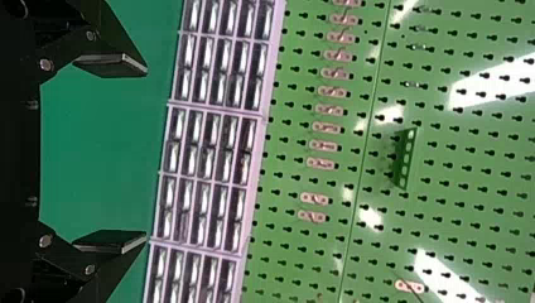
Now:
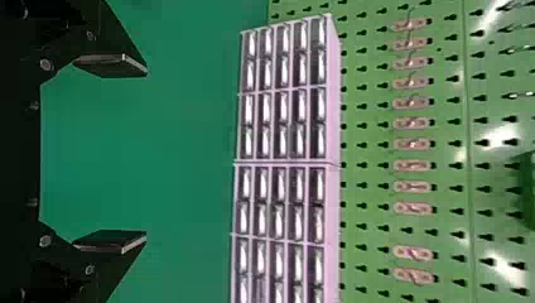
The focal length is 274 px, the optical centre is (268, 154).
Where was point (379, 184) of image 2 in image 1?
[298, 141]
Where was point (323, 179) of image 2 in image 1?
[254, 130]
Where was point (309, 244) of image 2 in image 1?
[234, 186]
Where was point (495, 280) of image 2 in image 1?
[366, 220]
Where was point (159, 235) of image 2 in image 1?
[91, 166]
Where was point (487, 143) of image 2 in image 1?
[383, 118]
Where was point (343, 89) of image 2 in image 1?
[281, 48]
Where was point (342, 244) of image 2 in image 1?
[260, 188]
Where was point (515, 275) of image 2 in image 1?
[379, 217]
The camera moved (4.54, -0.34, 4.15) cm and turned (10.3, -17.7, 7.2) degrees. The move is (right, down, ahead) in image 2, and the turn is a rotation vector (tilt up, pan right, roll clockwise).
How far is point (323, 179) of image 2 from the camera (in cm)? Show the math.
Same point in image 1: (254, 130)
Lens distortion: small
Corrected for the turn = (254, 130) rotated by (-10.3, 17.7, -7.2) degrees = (340, 176)
Parallax in x = 340 − 323 = 17 px
Pixels from centre = 340 − 268 = 72 px
Depth = (focal length × move right − pixels from centre × move ahead) / parallax = (274 × 4.54 − 72 × 4.15) / 17 = (1243.96 − 298.8) / 17 = 945.16 / 17 = 55.6 cm
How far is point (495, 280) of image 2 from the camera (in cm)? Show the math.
Same point in image 1: (366, 220)
Lens distortion: small
Corrected for the turn = (366, 220) rotated by (-10.3, 17.7, -7.2) degrees = (503, 272)
Parallax in x = 503 − 495 = 8 px, too small to triangulate
Depth by eye ≈ 54.7 cm
